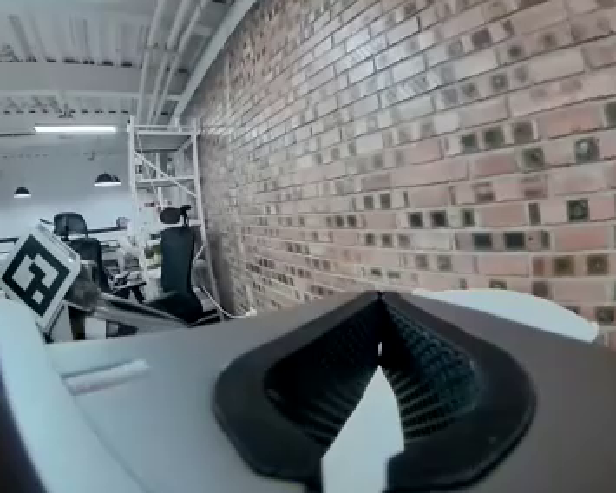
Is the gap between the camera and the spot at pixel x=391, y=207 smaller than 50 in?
yep
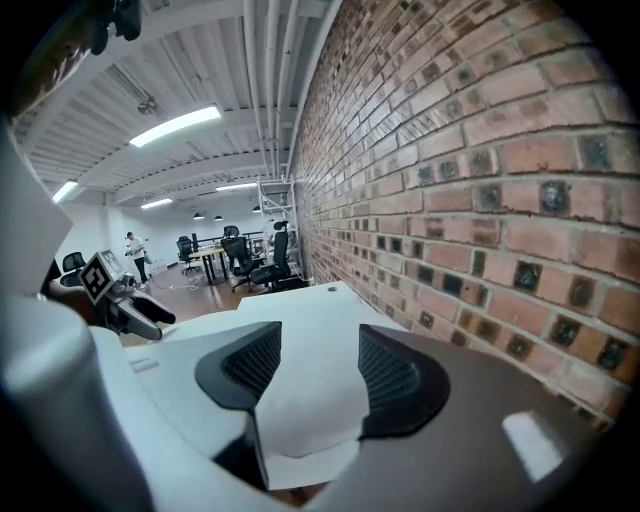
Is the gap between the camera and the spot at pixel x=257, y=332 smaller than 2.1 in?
nope
